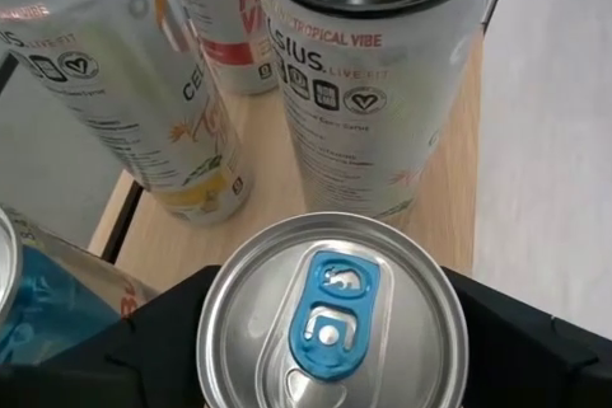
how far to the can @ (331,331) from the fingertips The gap is 3.2 centimeters.
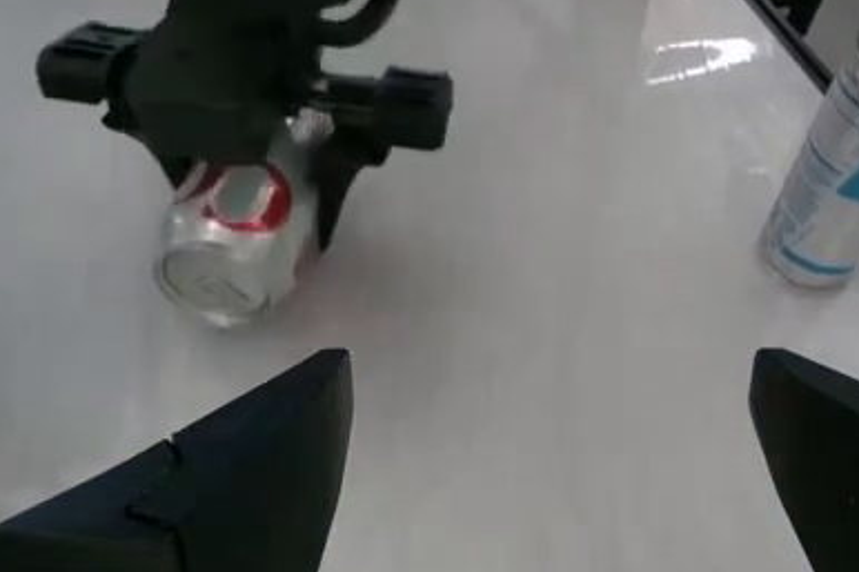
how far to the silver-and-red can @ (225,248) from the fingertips The gap is 21.0 centimeters.
